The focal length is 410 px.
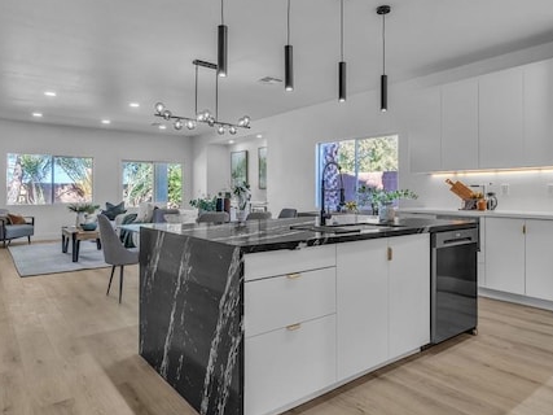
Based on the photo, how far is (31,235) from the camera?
8417mm

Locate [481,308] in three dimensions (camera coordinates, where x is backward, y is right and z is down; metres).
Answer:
(-3.90, 1.98, 0.97)

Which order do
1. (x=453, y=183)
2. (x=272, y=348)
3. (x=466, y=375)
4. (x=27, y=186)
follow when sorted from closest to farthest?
(x=272, y=348), (x=466, y=375), (x=453, y=183), (x=27, y=186)

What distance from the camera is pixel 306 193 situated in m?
7.35

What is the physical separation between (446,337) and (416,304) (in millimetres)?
464

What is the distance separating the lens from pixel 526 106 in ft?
12.9

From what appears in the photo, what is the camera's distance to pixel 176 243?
227 centimetres

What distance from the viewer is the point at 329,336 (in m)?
2.13

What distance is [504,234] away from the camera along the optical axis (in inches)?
157

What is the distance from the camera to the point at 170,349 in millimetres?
2343

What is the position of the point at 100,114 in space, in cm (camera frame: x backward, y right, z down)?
(-812, -352, -186)

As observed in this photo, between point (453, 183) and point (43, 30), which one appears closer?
point (43, 30)

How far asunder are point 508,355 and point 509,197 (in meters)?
2.27

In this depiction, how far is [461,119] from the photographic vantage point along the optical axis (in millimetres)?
4498

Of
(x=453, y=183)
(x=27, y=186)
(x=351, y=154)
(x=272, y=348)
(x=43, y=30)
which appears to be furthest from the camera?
(x=27, y=186)

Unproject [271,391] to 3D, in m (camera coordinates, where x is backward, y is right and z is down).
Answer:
(-1.91, -0.02, 0.85)

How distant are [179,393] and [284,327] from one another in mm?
797

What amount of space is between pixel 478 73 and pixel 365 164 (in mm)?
2153

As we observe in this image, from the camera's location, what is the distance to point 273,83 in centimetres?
570

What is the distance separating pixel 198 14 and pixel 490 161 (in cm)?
328

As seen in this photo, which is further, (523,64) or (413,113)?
(413,113)

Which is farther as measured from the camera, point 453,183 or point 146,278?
point 453,183

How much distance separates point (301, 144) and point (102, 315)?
4762 mm
